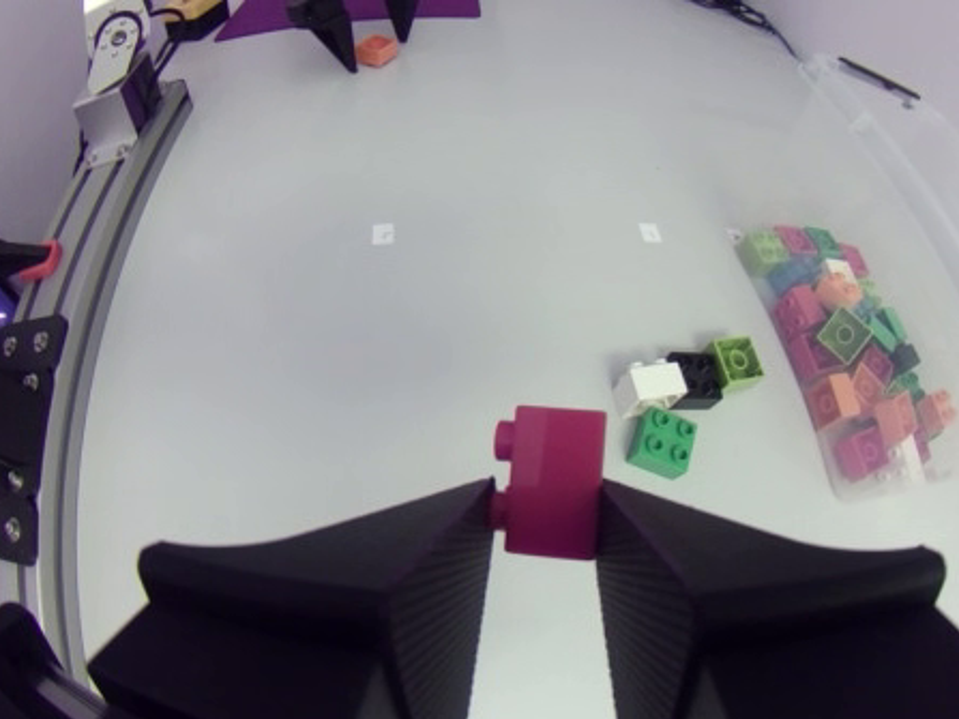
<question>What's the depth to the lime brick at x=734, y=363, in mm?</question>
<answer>310 mm</answer>
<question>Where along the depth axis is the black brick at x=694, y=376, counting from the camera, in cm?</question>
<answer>29 cm</answer>
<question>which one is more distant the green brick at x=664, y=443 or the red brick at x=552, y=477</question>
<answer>the green brick</answer>
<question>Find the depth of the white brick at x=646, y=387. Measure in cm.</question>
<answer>27 cm</answer>
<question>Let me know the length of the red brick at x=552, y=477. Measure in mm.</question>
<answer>32 mm</answer>
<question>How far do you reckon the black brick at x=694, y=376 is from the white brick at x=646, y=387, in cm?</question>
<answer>4 cm</answer>
